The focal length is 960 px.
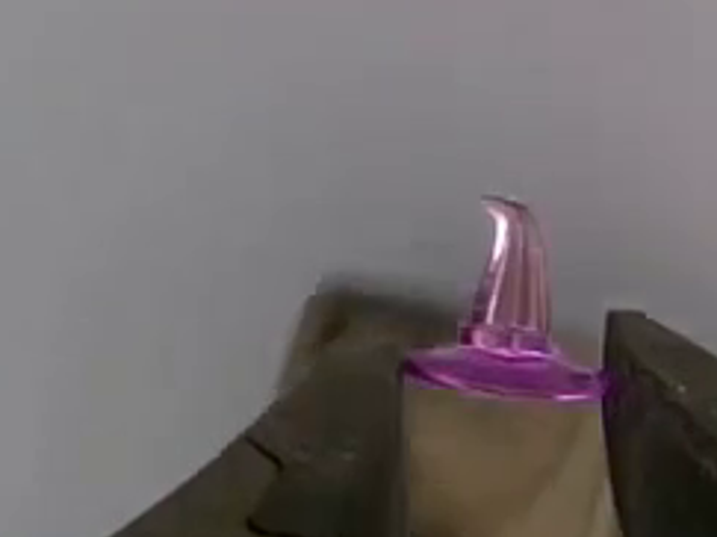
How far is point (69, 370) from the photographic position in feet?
0.73

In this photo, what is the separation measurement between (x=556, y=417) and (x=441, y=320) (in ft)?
0.11

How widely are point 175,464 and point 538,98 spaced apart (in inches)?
4.61

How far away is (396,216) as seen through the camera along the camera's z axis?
21.1cm

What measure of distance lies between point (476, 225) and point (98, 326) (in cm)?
8.8

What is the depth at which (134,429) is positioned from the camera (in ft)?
0.74

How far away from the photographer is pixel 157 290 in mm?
218

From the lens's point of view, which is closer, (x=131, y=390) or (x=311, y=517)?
(x=311, y=517)

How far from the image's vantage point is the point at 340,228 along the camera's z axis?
21.3 centimetres

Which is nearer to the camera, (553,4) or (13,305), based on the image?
(553,4)

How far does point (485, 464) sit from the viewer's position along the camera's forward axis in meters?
0.22

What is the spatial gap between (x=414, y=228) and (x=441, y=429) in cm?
4.5

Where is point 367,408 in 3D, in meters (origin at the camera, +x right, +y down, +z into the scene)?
(0.001, 0.012, 0.081)

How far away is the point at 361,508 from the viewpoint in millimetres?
72

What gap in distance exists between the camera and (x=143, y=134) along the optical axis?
0.21m

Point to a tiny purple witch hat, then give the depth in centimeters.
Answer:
(503,317), 10.8 centimeters

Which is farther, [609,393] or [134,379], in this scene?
[134,379]

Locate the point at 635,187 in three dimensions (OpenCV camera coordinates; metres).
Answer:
(0.061, -0.018, 0.207)
